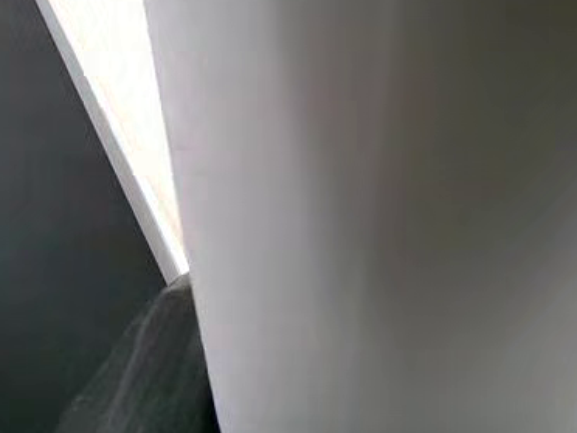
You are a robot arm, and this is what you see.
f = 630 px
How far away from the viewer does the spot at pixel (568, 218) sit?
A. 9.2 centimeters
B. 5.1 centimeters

B

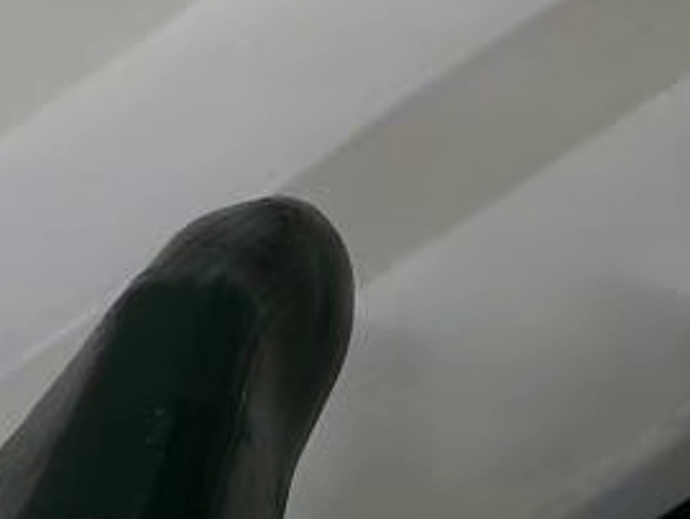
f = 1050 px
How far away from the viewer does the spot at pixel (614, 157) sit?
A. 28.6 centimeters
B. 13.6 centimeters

B

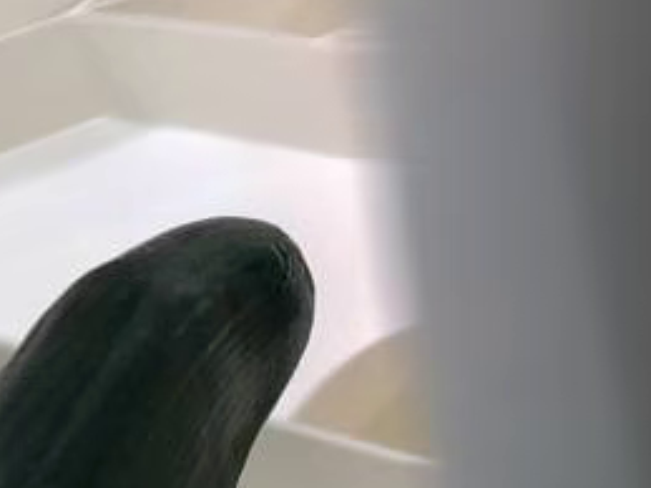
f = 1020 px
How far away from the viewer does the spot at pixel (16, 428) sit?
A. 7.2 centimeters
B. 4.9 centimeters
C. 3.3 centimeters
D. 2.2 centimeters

A

